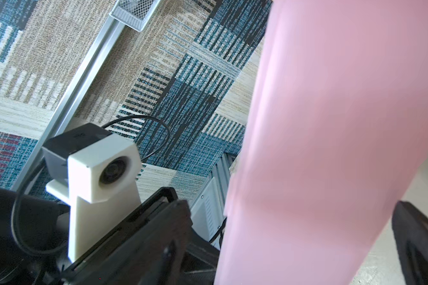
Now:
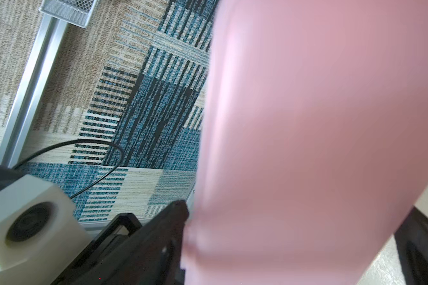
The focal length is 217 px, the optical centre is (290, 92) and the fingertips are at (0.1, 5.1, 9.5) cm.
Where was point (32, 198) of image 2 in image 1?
[120, 151]
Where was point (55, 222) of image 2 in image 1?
[126, 177]
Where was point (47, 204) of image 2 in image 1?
[127, 159]
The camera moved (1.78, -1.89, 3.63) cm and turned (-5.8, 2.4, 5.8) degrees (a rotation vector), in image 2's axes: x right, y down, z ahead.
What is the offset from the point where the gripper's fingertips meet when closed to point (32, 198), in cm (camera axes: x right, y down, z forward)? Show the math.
Match in image 1: (120, 151)
Lens distortion: small
Corrected for the turn = (120, 151) rotated by (5.8, -2.4, -5.8) degrees = (116, 147)
Shift in x = 116 − 32 = 84 px
Pixels from centre = 116 − 290 = -174 px
Depth = (focal length × move right − pixels from centre × move ahead) / shift = (217 × 1.78 − (-174) × 3.63) / 84 = (386.26 − (-631.62)) / 84 = 1017.88 / 84 = 12.1 cm
Right of the camera ≈ -14.4 cm
Down from the camera ≈ 5.6 cm
Offset = (right, down, depth) − fingertips = (-14.4, 5.6, 12.1) − (0.1, 5.1, 9.5) = (-14.5, 0.5, 2.6) cm
Between the fingers? no
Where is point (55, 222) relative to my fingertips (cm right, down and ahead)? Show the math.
Match in image 1: (126, 177)
Lens distortion: small
Corrected for the turn = (126, 177) rotated by (5.8, -2.4, -5.8) degrees = (126, 171)
Shift in x = 126 − 55 = 71 px
Pixels from centre = 126 − 290 = -164 px
Depth = (focal length × move right − pixels from centre × move ahead) / shift = (217 × 1.78 − (-164) × 3.63) / 71 = (386.26 − (-595.32)) / 71 = 981.58 / 71 = 13.8 cm
Right of the camera ≈ -15.0 cm
Down from the camera ≈ 7.7 cm
Offset = (right, down, depth) − fingertips = (-15.0, 7.7, 13.8) − (0.1, 5.1, 9.5) = (-15.1, 2.6, 4.3) cm
Between the fingers? no
